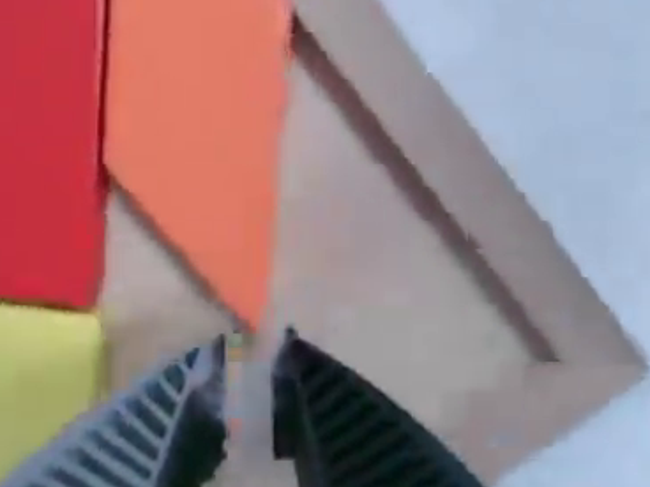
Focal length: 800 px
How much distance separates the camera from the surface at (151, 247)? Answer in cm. about 12.2 centimeters
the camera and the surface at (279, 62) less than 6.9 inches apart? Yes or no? yes
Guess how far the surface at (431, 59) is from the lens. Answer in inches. about 4.6 inches
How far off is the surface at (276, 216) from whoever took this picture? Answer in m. about 0.120 meters
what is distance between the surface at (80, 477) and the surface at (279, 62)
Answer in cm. about 6.0 centimeters
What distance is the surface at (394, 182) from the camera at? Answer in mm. about 119 millimeters
